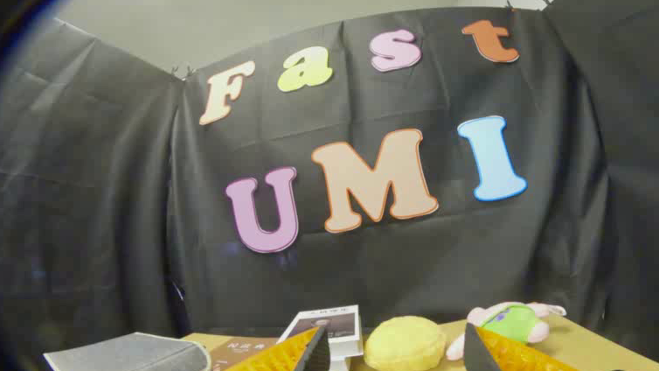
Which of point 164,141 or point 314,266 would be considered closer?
point 314,266

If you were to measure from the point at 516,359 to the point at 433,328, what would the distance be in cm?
44.6

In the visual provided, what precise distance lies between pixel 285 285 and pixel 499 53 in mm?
1326

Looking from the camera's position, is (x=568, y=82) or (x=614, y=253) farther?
(x=568, y=82)

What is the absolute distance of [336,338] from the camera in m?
0.460

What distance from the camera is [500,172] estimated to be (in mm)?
802

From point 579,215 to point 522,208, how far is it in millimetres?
205

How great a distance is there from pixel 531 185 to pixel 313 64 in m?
1.026

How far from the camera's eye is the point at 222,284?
3.480ft

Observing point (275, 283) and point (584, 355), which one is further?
point (275, 283)

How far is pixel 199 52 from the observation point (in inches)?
57.98

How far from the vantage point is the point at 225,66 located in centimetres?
135.8

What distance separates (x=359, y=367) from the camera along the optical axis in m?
0.485

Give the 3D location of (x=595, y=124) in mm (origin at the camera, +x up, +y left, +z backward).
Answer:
(290, -877, -650)

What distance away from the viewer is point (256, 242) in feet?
3.514

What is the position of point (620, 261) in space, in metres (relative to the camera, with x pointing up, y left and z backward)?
(-0.247, -0.892, -0.517)

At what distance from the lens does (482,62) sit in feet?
2.973

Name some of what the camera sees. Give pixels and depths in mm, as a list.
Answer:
- brown flat packet (241, 350): 579 mm
- plush toy (514, 321): 351 mm
